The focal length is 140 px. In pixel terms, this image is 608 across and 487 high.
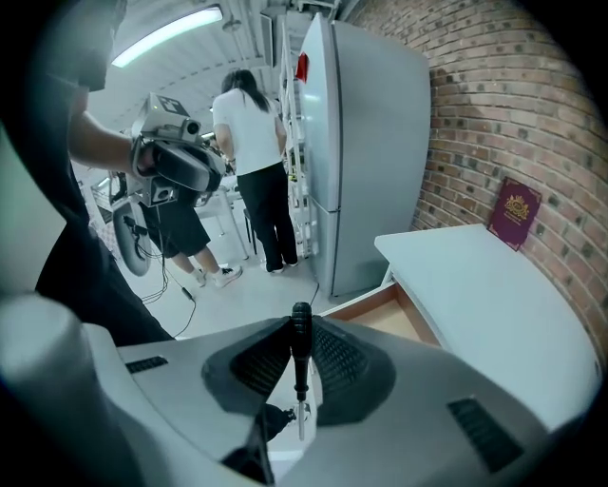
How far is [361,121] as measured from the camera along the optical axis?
430 millimetres

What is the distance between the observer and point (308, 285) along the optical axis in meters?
1.147

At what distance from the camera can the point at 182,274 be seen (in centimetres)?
128.8

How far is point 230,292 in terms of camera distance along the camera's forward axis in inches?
43.93

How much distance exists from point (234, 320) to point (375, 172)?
1258mm

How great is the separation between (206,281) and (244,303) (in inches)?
20.61

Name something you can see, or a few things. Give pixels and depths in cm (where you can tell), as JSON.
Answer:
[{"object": "grey fridge", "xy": [370, 143], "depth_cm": 48.1}, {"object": "drawer", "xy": [382, 315], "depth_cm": 39.6}, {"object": "black-handled screwdriver", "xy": [300, 354], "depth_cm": 9.7}, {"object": "dark red book", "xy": [513, 216]}]

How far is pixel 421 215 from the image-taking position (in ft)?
2.343

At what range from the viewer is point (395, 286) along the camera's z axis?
1.210 feet

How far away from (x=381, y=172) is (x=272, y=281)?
110.7 cm

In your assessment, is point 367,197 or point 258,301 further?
point 258,301

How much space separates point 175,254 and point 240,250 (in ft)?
2.067

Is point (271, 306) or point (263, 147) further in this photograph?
point (271, 306)

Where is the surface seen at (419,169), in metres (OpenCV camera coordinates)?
(0.596, -0.363, 0.567)

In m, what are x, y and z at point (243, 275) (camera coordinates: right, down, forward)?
(-0.552, 0.322, 1.270)

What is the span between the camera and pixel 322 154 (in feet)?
1.867

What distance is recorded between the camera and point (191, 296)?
1.021m

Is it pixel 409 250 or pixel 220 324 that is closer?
pixel 409 250
